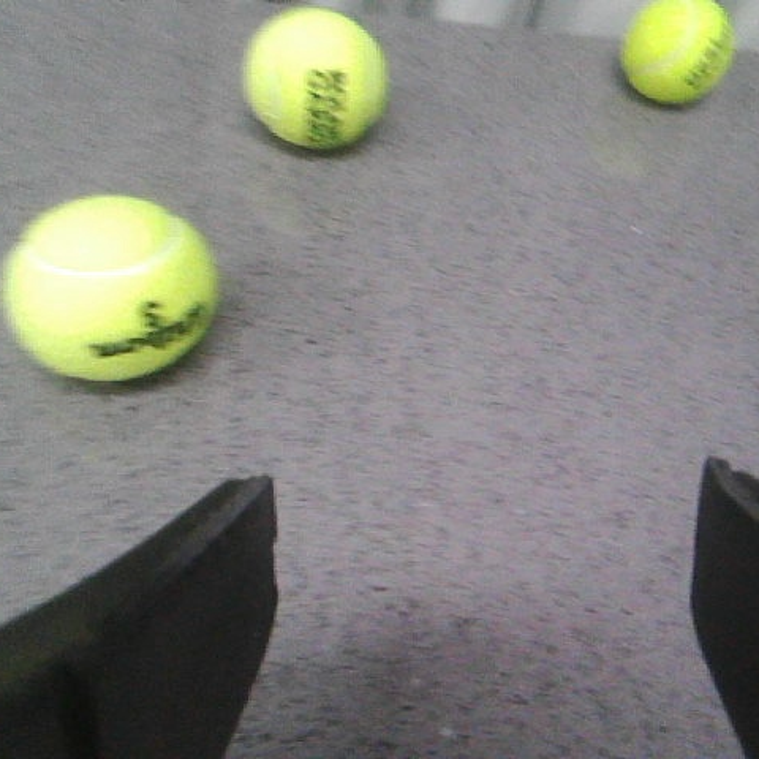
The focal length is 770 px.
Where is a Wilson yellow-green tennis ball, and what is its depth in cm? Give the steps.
Pixel: (109, 277)
Opposite edges: (109, 196), (109, 380)
Size in pixels = 380 - 196 = 184 px
Actual size: about 6.4 cm
Depth = focal length * actual size / size in pixels = 770 * 6.4 / 184 = 26.8 cm
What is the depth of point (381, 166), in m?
0.413
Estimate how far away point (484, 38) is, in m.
0.513
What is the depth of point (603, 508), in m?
0.312
